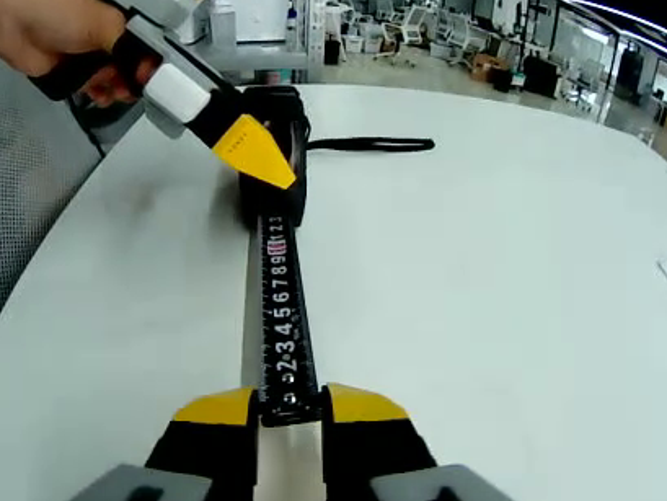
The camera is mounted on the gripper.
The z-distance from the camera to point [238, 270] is 0.208 metres.
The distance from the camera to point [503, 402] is 0.154 metres.
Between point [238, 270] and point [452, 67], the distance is 5.433 metres.
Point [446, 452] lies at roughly 0.135 metres from the camera.
